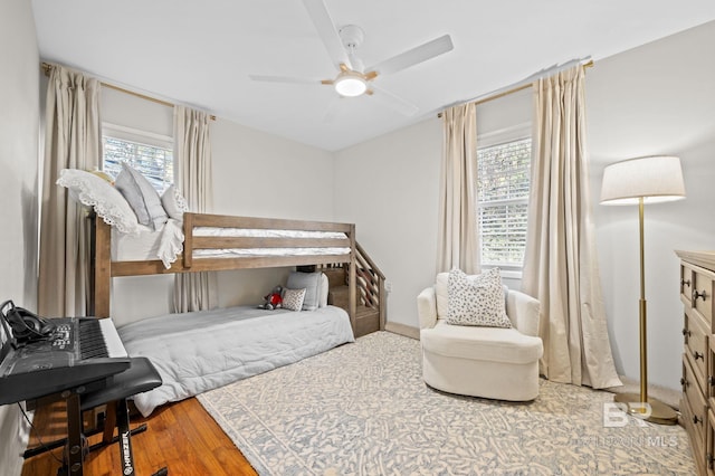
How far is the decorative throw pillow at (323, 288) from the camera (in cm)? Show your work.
Edge pixels: (324, 273), (321, 308)
True size ≈ 39.3 cm
Size in pixels = sqrt((324 - 321)^2 + (308 - 273)^2) = 35 px
Focal length ≈ 300 px
Distance from the camera = focal length * true size / size in pixels = 300 * 39.3 / 35 = 336.9 cm
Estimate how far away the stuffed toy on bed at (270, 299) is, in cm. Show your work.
Edge pixels: (258, 305), (281, 305)
True size ≈ 24.9 cm
Size in pixels = 281 - 258 = 23 px
Distance from the camera = focal length * true size / size in pixels = 300 * 24.9 / 23 = 324.8 cm
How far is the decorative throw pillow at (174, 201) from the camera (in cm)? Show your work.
Edge pixels: (164, 191), (182, 220)
True size ≈ 26.9 cm
Size in pixels = sqrt((182 - 164)^2 + (220 - 191)^2) = 34 px
Distance from the camera = focal length * true size / size in pixels = 300 * 26.9 / 34 = 237.4 cm
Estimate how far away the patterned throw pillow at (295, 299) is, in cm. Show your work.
Edge pixels: (281, 299), (304, 299)
True size ≈ 24.2 cm
Size in pixels = 304 - 281 = 23 px
Distance from the camera = focal length * true size / size in pixels = 300 * 24.2 / 23 = 315.7 cm
